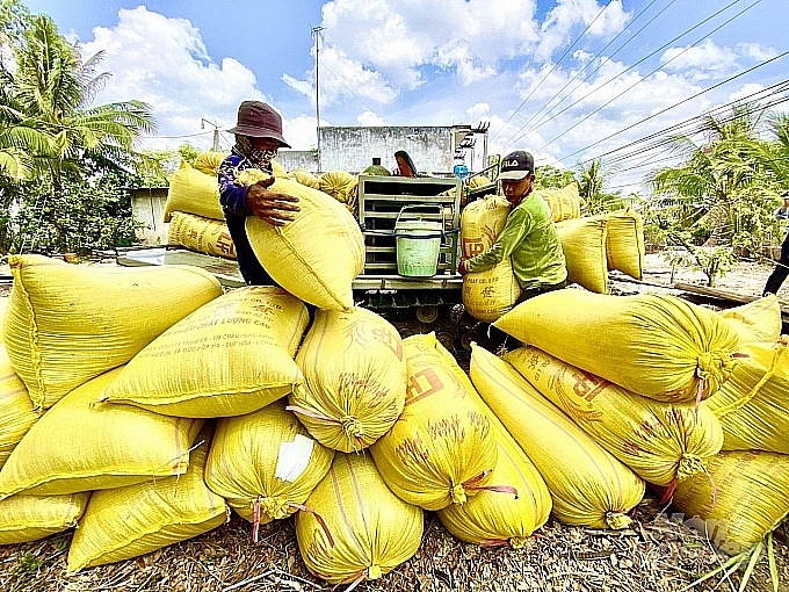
1. How long is the hat at (259, 122) at its longest point?
I make the hat at (259, 122) about 0.29 m.
2. How long is the green plastic bucket at (418, 245) at its longest point?
I make the green plastic bucket at (418, 245) about 0.47 m.
3. How long is the woven plastic sack at (631, 339) at its longest point?
I make the woven plastic sack at (631, 339) about 0.93 m.
